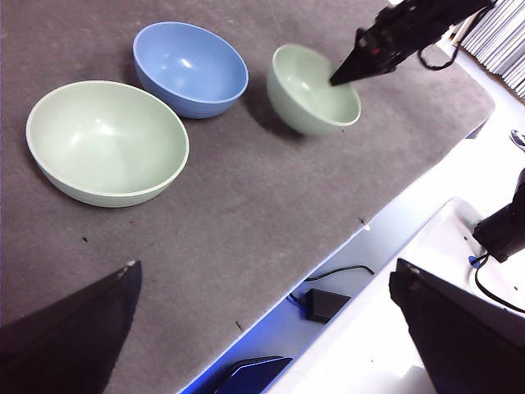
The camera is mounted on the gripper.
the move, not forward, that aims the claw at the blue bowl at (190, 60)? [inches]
Before approaching the blue bowl at (190, 60), the arm must first move 4.1 inches to the left and 2.7 inches up.

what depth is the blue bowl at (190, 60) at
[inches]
The range from the camera to the blue bowl at (190, 60) is 19.8 inches.

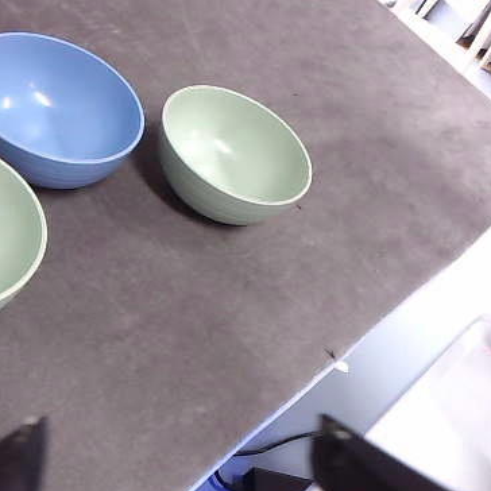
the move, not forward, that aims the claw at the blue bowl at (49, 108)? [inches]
Before approaching the blue bowl at (49, 108), the arm must first move 4.3 inches to the left and 2.1 inches up.

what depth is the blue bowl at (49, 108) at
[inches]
The range from the camera to the blue bowl at (49, 108) is 20.0 inches.

